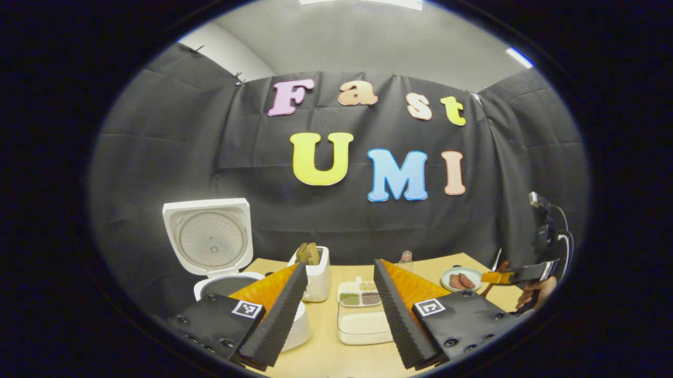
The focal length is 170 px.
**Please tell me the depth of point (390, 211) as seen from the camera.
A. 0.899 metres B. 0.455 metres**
A

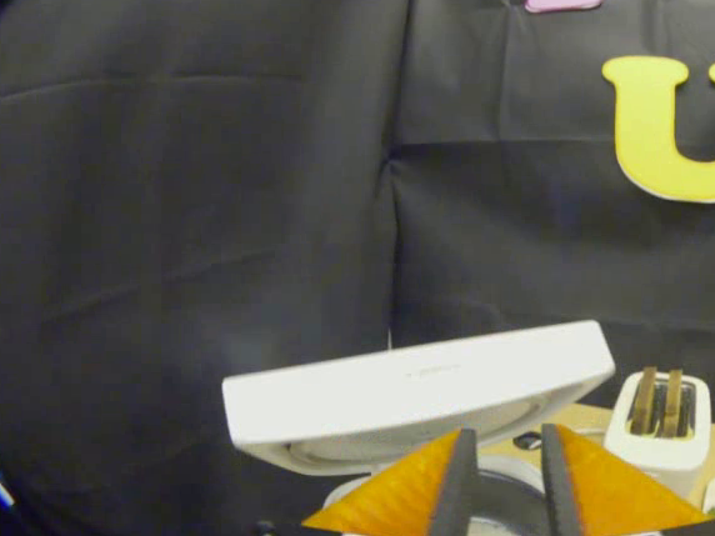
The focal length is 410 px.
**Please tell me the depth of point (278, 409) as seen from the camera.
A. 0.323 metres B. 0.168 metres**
B

